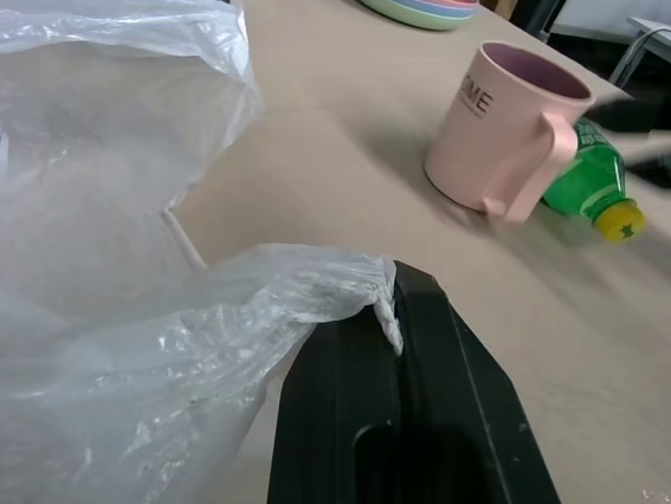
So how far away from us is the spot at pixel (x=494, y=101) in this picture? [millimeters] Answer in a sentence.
In this image, the depth of the spot at pixel (x=494, y=101) is roughly 270 mm.
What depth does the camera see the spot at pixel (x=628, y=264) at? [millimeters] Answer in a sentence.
The z-distance from the camera to the spot at pixel (x=628, y=264) is 324 mm.
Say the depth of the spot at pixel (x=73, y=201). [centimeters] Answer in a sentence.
In this image, the depth of the spot at pixel (x=73, y=201) is roughly 22.1 cm.
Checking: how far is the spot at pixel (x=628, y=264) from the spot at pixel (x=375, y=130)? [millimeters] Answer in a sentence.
The spot at pixel (x=628, y=264) and the spot at pixel (x=375, y=130) sit about 205 mm from each other.
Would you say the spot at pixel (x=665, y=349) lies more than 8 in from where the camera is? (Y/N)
Y
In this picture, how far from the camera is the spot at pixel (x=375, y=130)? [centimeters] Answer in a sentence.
The camera is separated from the spot at pixel (x=375, y=130) by 36.2 cm.
